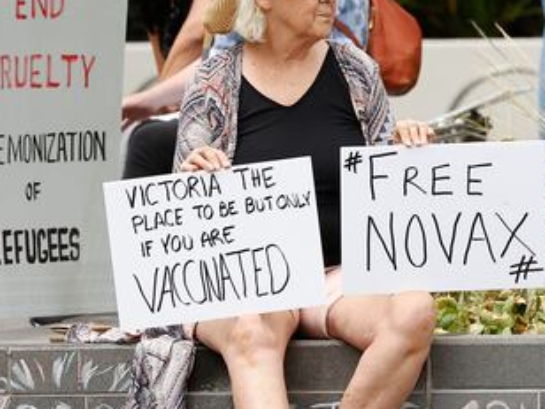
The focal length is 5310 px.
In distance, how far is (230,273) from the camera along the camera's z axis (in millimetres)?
12115

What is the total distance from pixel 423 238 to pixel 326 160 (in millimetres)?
633

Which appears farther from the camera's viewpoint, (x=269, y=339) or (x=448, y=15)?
(x=448, y=15)

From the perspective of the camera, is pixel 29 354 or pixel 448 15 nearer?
pixel 29 354

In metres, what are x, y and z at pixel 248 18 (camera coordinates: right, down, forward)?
(-0.06, -0.45, 12.77)

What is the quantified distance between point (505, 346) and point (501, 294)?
1.81 meters

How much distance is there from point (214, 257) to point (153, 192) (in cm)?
26

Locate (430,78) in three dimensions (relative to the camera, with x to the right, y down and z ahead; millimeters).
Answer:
(901, -715, 30186)

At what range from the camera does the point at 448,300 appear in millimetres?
13661

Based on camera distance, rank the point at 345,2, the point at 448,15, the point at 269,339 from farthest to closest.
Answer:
the point at 448,15, the point at 345,2, the point at 269,339

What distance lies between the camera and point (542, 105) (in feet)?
67.0

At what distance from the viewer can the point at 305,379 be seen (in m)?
12.2

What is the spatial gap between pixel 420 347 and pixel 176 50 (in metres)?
4.15

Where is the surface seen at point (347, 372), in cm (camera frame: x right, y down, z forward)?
(17, 38, 1212)

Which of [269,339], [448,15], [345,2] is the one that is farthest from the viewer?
[448,15]

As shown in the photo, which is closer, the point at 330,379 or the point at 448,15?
the point at 330,379

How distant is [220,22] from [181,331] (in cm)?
107

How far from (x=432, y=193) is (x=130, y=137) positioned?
133 inches

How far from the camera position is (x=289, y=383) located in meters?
12.2

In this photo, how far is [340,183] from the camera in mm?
12538

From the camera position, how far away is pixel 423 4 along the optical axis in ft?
101

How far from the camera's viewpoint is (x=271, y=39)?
1294 centimetres

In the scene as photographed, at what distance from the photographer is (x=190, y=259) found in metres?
12.2
